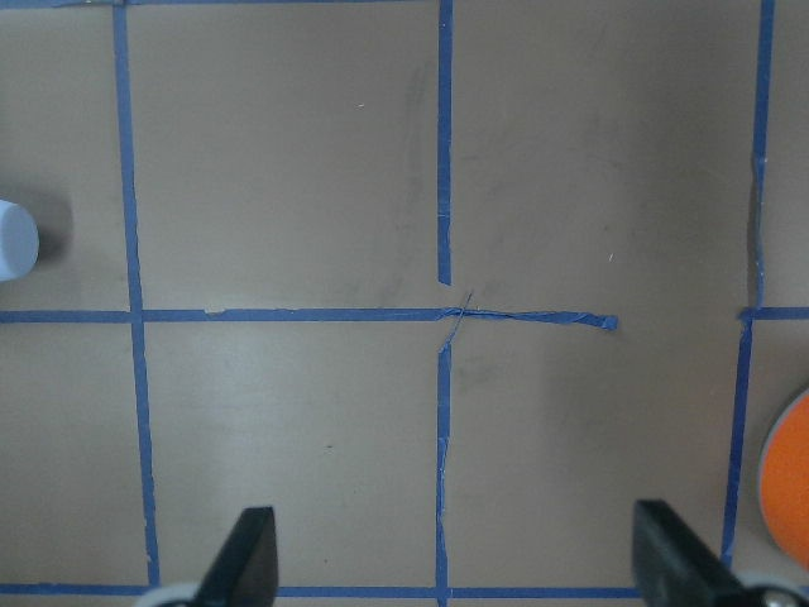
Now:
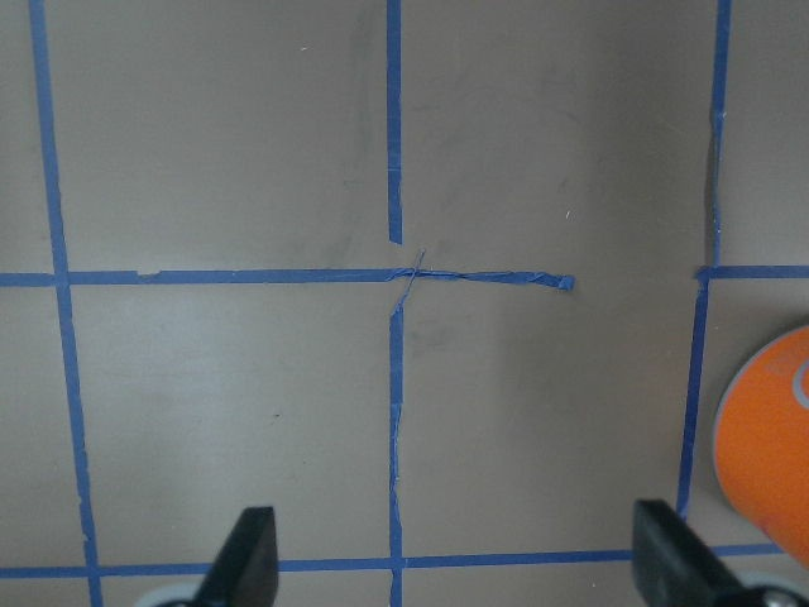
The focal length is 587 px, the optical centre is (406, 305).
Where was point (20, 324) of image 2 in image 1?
[98, 357]
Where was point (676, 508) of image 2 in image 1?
[722, 547]
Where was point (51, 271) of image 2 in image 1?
[127, 309]
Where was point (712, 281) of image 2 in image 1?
[755, 322]
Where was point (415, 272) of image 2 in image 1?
[463, 312]
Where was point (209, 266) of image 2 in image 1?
[270, 305]
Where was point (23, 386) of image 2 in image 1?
[98, 414]
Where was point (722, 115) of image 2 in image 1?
[763, 161]
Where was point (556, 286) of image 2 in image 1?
[600, 326]
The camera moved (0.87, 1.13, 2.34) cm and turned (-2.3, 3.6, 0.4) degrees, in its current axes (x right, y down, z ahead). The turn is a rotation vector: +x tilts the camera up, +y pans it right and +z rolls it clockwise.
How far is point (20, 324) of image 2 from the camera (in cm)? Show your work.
In image 1: (98, 357)
Lens distortion: small
Without the rotation = (98, 357) rotated by (2.3, -3.6, -0.4) degrees = (51, 337)
Disparity in x = 51 - 20 = 31 px
Pixels from centre = 51 - 406 = -355 px
Depth = (focal length · move right - pixels from centre · move ahead) / disparity = (587 · 0.87 - (-355) · 2.34) / 31 = (510.69 - (-830.7)) / 31 = 1341.39 / 31 = 43.3 cm
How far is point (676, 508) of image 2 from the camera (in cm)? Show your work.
In image 1: (722, 547)
Lens distortion: small
Without the rotation = (722, 547) rotated by (2.3, -3.6, -0.4) degrees = (673, 511)
Disparity in x = 673 - 676 = -3 px, too small to triangulate
Depth ≈ 48.2 cm
